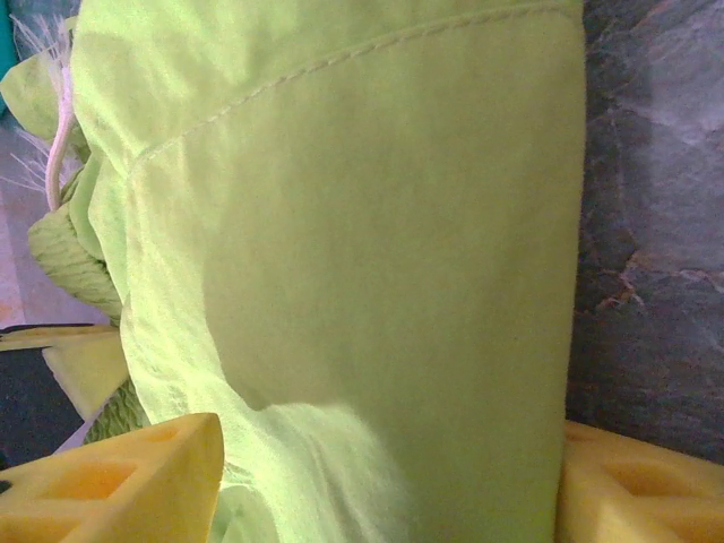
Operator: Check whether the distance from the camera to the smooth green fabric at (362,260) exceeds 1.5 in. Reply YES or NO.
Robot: YES.
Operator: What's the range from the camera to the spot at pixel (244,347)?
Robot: 3.6 in.
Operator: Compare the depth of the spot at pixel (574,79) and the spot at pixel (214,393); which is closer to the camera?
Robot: The spot at pixel (574,79).
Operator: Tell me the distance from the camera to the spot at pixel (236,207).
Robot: 3.4 in.
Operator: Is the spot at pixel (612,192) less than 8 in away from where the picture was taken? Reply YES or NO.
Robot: YES.
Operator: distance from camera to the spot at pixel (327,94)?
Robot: 2.9 in.
